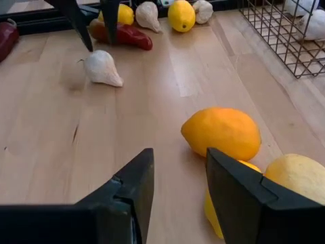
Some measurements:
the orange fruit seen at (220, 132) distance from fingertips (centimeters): 11.2
